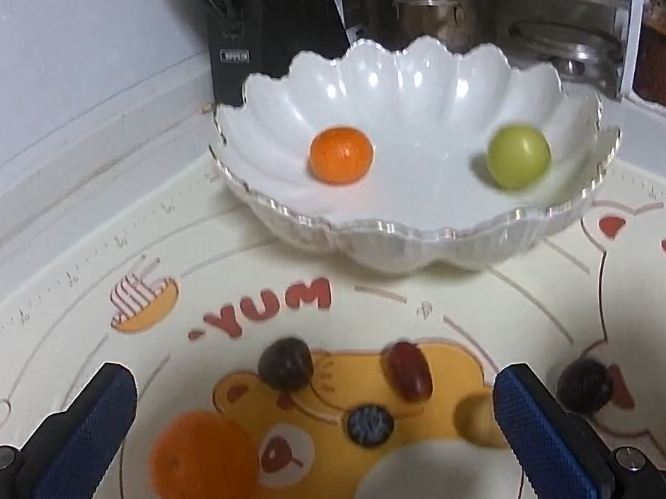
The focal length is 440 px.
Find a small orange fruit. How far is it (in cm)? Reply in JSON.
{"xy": [341, 153], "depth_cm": 30.4}
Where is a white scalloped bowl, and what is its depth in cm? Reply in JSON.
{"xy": [431, 108], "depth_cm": 38.1}
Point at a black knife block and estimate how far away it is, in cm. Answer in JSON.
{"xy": [290, 13], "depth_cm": 40.2}
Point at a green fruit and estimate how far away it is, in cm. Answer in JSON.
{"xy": [518, 156], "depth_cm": 27.2}
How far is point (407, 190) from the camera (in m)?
0.310
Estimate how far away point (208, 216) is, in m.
0.331
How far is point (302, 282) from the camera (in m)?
0.268
